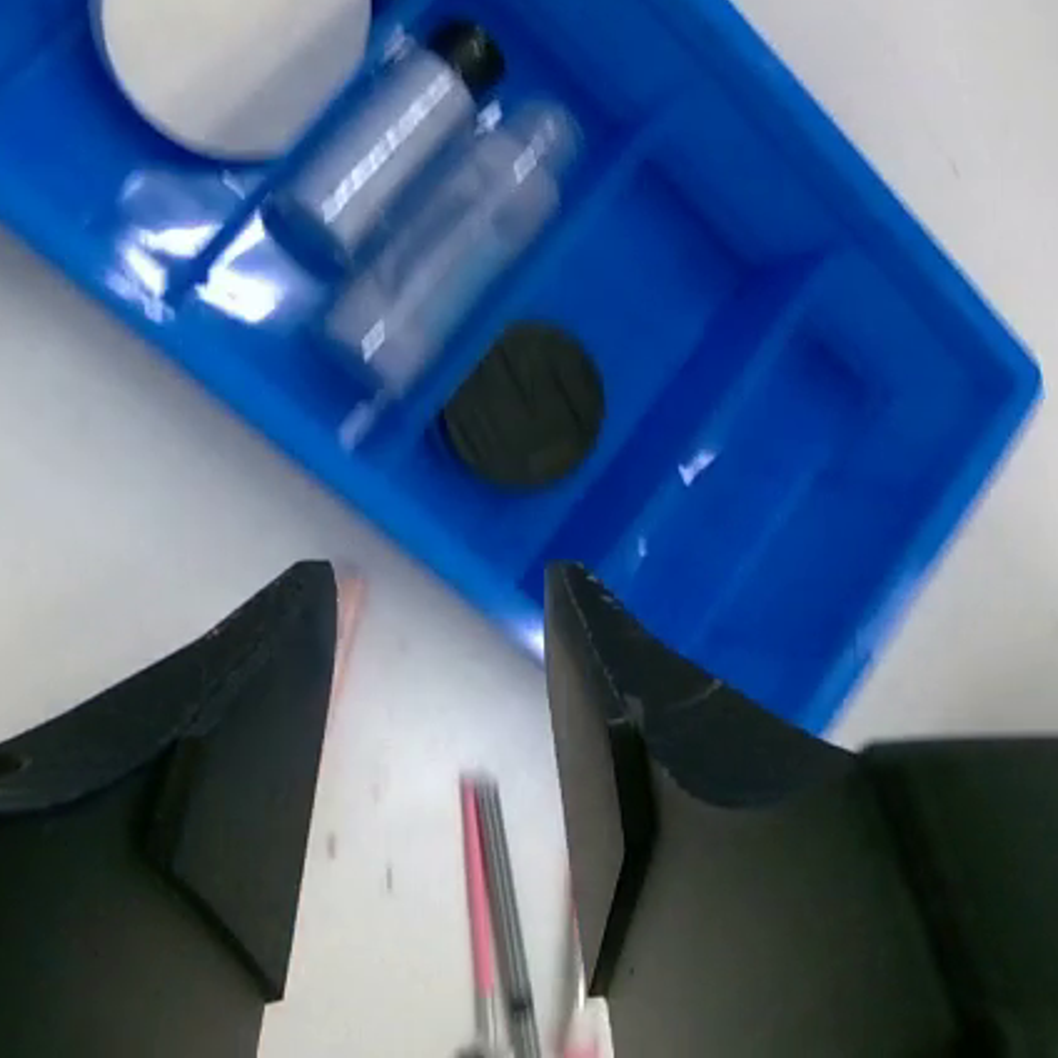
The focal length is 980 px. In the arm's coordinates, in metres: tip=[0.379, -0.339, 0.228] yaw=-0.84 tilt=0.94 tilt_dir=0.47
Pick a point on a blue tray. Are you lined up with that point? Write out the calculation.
Blue tray: at (822, 395)
Going straight down, the gripper lands at: (266, 524)
Gap right in the picture ≈ 0.233 m
Gap up in the picture ≈ 0.050 m
Picture right, in the arm's axes = (cos(yaw), sin(yaw)) = (cos(-0.84), sin(-0.84)) = (0.667, -0.745)
Picture up, in the arm's axes = (-sin(yaw), cos(yaw)) = (0.745, 0.667)
Move = gap right × picture right + gap up × picture up = 0.233 × (0.667, -0.745) + 0.050 × (0.745, 0.667) = (0.193, -0.140) m
Goal = tip + move = (0.379, -0.339) + (0.193, -0.140) = (0.572, -0.479) m
Distance to move = √(0.193² + (-0.140)²) = 0.238 m
Lined up (within 0.02 m)? 0.238 ≥ 0.02, so no
